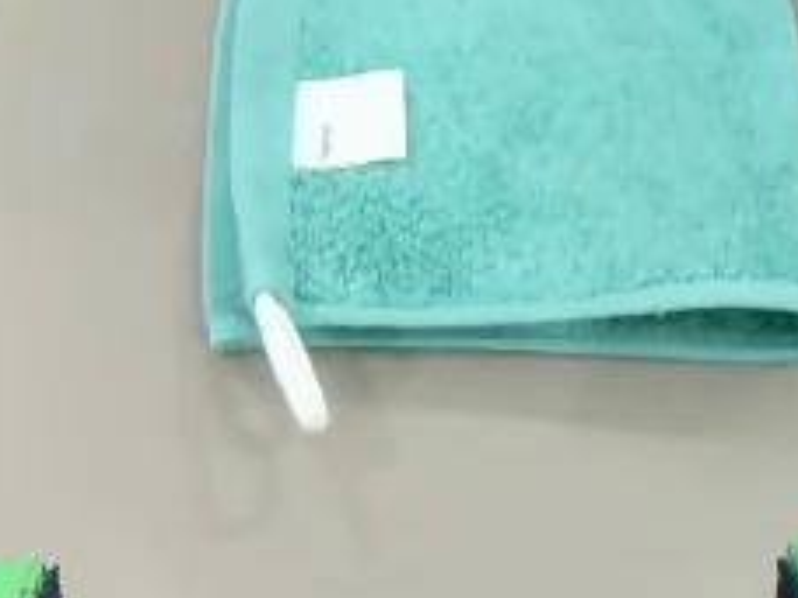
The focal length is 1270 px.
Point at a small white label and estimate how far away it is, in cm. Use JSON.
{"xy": [348, 124], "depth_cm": 34.6}
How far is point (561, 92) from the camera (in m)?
0.35
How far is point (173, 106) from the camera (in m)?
0.36
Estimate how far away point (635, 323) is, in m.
0.33
